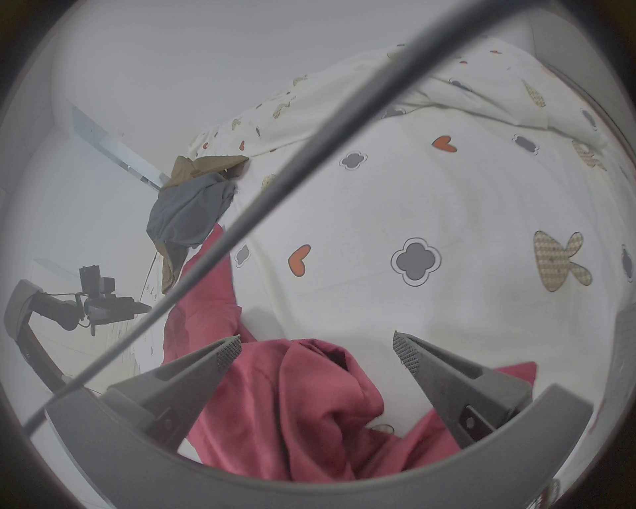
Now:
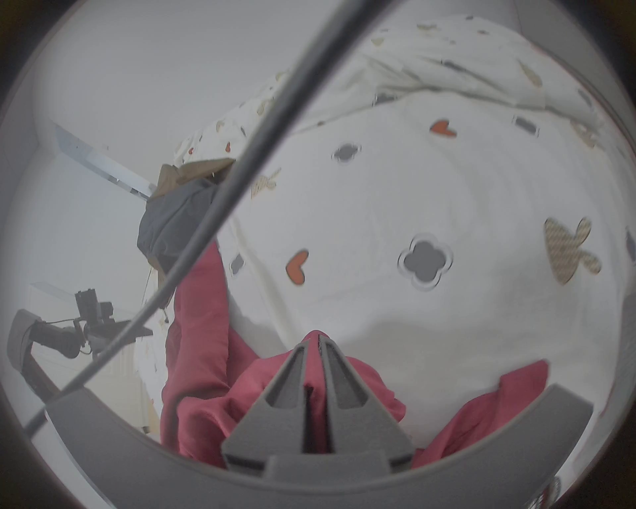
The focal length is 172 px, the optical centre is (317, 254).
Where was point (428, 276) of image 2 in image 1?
[417, 275]
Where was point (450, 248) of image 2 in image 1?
[439, 251]
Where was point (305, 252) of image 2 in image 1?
[308, 247]
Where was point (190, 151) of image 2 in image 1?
[204, 146]
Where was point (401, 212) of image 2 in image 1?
[397, 217]
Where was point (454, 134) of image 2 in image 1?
[454, 150]
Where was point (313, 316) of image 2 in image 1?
[310, 305]
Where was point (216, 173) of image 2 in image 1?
[229, 169]
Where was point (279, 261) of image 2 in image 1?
[282, 253]
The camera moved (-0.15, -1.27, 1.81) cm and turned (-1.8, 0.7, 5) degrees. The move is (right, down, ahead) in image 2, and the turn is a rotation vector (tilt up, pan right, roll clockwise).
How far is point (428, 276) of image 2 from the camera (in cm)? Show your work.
In image 1: (417, 275)
Lens distortion: too large to triangulate
Depth by eye ≈ 13.4 cm
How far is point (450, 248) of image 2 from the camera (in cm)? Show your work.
In image 1: (439, 251)
Lens distortion: too large to triangulate
Depth by eye ≈ 13.0 cm
